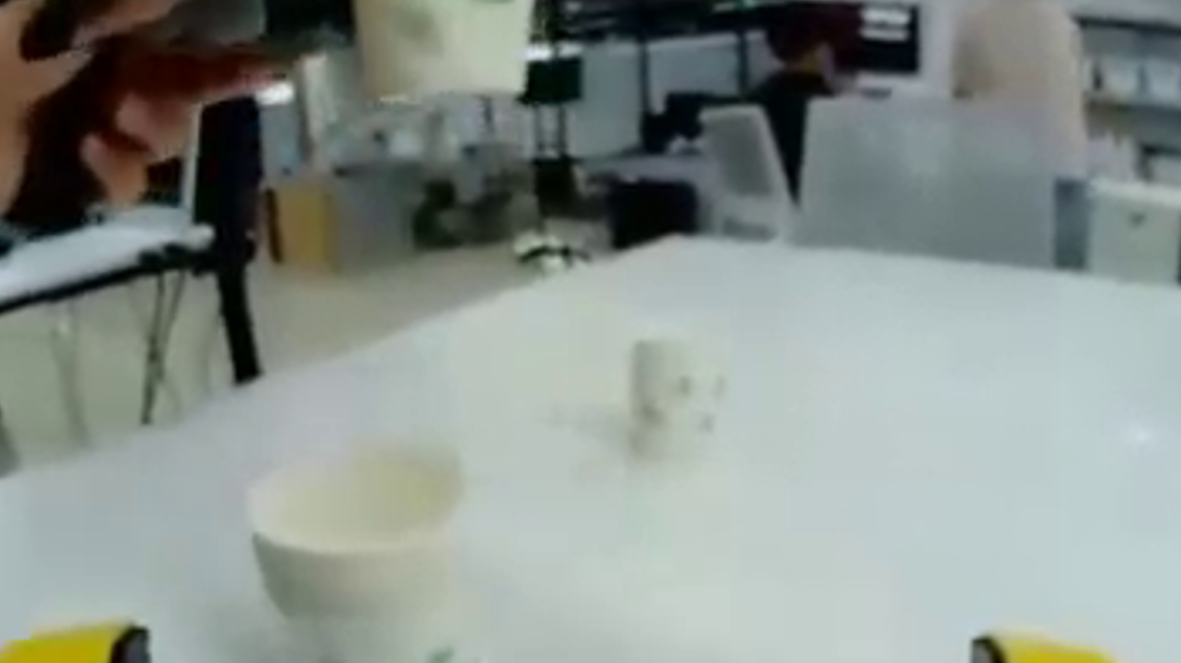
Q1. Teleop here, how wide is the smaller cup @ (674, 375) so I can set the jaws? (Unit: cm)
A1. 5.6 cm

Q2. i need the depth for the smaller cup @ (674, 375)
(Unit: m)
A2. 0.424 m

